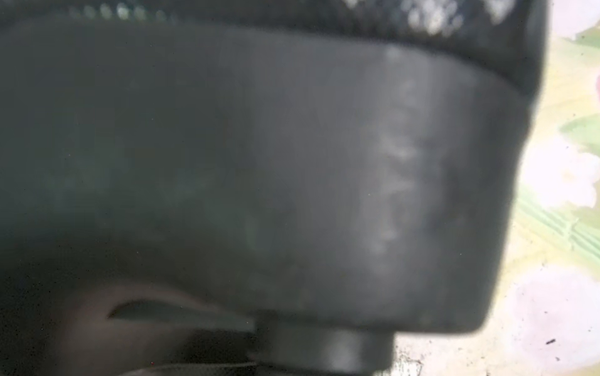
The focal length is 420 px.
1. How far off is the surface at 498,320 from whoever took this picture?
About 9.7 in.
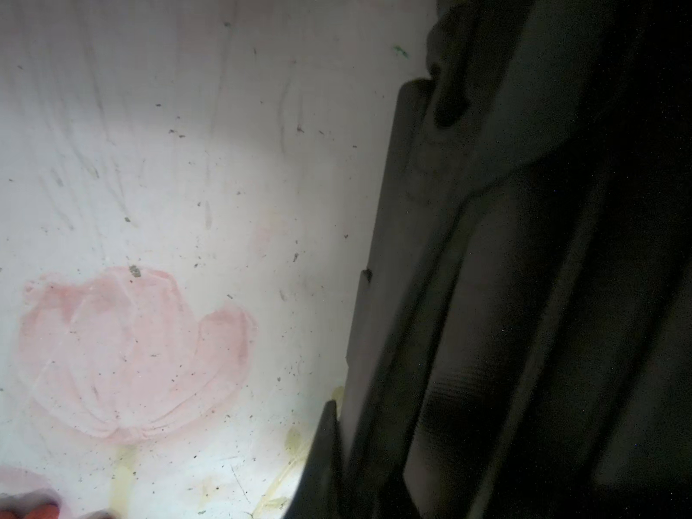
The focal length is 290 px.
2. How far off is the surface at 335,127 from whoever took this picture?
About 5.8 in.
